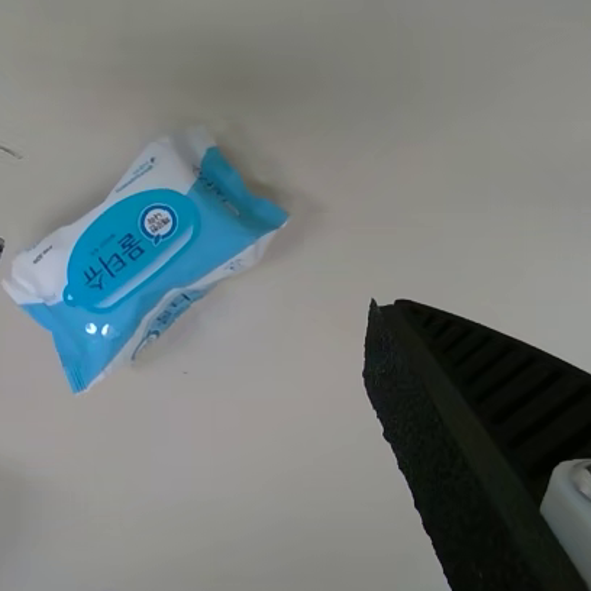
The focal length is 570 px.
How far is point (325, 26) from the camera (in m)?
0.350
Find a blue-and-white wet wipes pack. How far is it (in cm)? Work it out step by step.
Pixel: (180, 225)
Edge pixels: (45, 327), (238, 176)
Span in the image = √((238 − 45)² + (327 − 176)²) = 245 px
Real span ≈ 13.8 cm
Depth = focal length × real span / span in the image = 570 × 13.8 / 245 = 32.1 cm
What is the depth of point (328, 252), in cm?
33.3
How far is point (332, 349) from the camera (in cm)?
32.6
